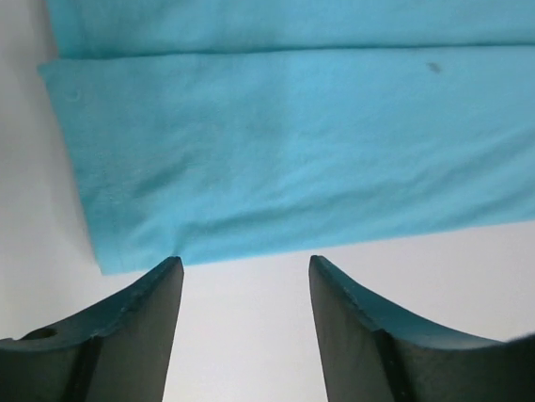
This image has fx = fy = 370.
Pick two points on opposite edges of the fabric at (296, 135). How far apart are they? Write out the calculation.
True size ≈ 10.9 cm
Edge pixels: (292, 51), (302, 249)
Size in the image = √((302 − 292)² + (249 − 51)²) = 198 px
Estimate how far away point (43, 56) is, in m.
0.152
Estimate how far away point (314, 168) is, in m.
0.199
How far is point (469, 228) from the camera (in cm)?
24.3
